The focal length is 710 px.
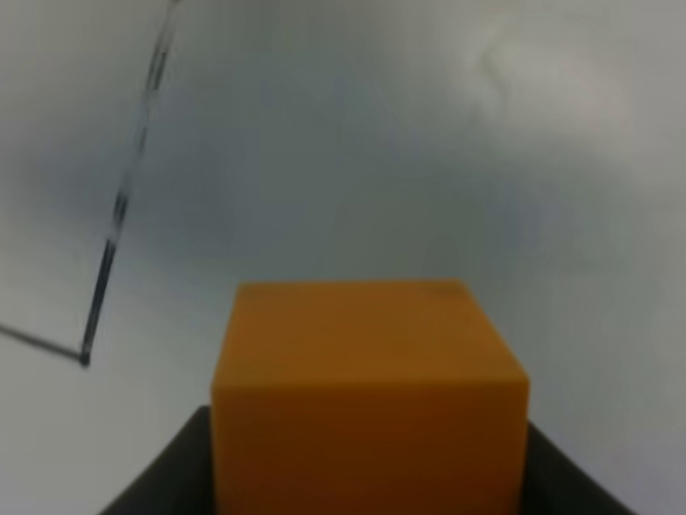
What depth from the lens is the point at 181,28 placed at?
167mm

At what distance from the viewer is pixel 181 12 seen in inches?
6.55

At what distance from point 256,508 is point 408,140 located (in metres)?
0.104

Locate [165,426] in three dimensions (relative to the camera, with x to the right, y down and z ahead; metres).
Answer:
(-0.052, 0.049, 0.207)

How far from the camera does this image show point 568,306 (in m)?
0.180

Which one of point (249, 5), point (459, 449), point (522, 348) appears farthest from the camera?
point (522, 348)

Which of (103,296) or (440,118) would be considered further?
(103,296)

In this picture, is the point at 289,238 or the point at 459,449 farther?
the point at 289,238

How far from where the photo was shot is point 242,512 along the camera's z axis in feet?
0.293

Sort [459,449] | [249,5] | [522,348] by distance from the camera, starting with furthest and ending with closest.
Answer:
[522,348] > [249,5] > [459,449]

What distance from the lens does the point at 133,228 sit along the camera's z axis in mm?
186

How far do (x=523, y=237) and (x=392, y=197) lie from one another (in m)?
0.034

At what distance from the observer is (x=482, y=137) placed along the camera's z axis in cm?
16.8

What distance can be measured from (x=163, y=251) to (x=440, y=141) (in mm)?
77

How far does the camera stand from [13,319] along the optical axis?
20.0 centimetres

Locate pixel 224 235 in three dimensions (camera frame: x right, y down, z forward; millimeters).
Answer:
(-31, -6, 184)

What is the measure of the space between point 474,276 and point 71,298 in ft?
0.358

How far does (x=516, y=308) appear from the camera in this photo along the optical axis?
0.182 m

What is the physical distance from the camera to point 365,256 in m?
0.182

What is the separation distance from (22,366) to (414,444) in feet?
0.507

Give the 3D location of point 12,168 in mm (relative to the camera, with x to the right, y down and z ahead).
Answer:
(-85, -23, 184)

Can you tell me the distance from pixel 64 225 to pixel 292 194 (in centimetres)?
6.2

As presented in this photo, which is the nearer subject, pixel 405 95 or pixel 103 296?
pixel 405 95
